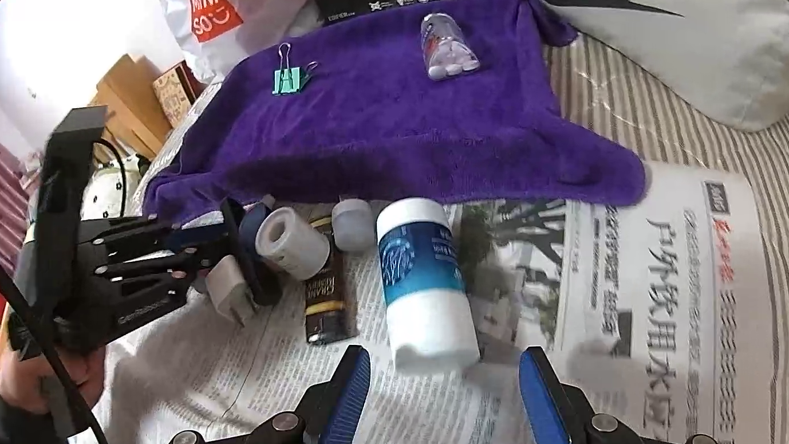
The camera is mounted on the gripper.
Query: To bring the newspaper seen at (654, 276) toward the blue-label bottle seen at (423, 276), should the gripper drag it rightward in the image?
Result: no
Query: In the picture, is moving to the newspaper seen at (654, 276) from the centre a move away from or towards the left edge?
Result: away from
